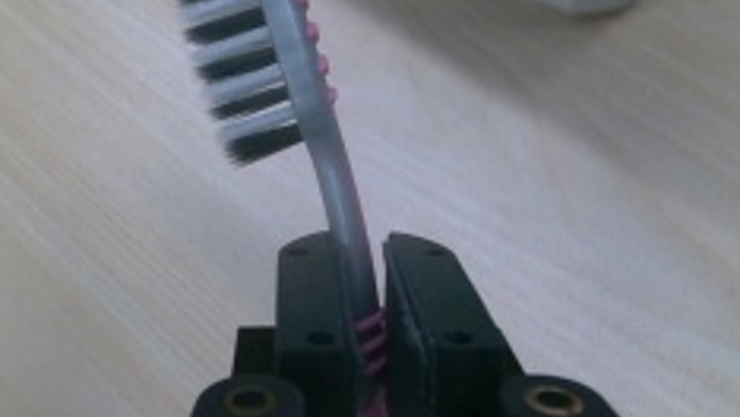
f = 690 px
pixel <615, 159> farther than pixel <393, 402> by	3.6 inches
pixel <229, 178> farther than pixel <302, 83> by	3.9 inches
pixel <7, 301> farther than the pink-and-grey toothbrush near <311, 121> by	3.6 inches
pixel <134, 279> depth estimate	7.2 inches
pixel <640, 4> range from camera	7.7 inches
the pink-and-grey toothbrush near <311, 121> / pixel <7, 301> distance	5.4 inches
